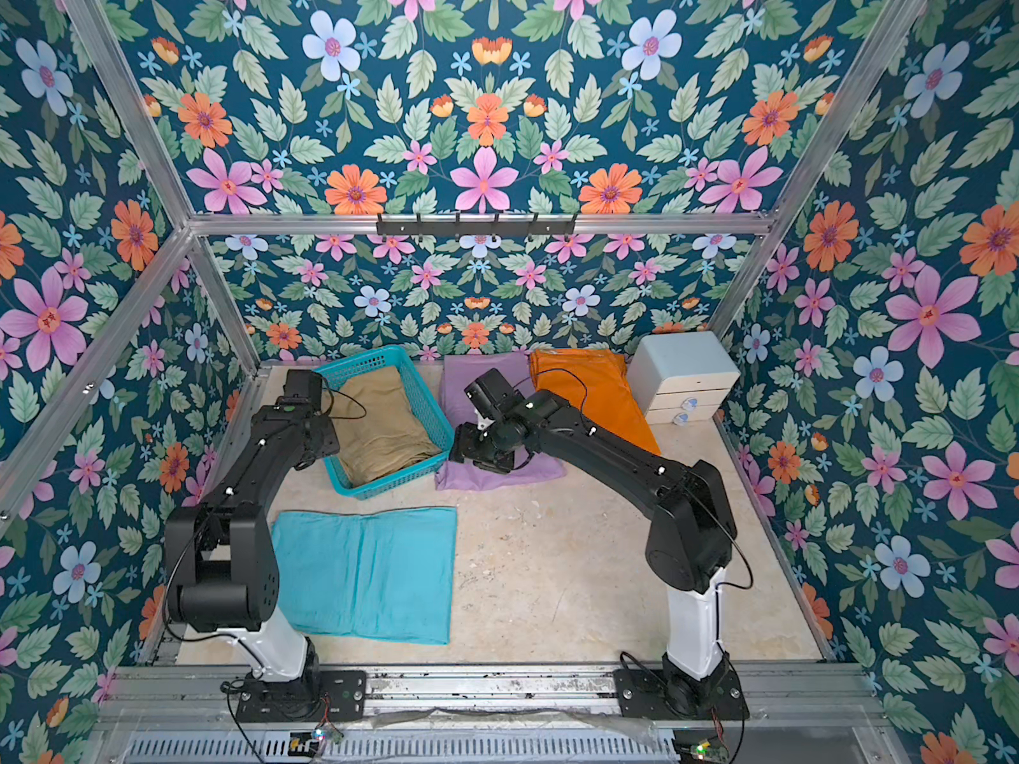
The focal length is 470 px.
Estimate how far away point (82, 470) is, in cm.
72.3
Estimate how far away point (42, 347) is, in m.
0.651
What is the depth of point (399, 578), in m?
0.862
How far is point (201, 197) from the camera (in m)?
0.926
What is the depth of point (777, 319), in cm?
97.8
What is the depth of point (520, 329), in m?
1.188
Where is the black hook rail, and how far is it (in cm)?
(457, 228), 94.0 cm
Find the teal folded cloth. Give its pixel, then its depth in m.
(388, 574), 0.862 m
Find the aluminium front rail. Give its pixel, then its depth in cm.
(166, 713), 73.9 cm
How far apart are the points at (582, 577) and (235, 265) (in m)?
0.981
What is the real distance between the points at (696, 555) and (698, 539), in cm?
1.7
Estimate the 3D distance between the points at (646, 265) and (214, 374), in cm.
102.8
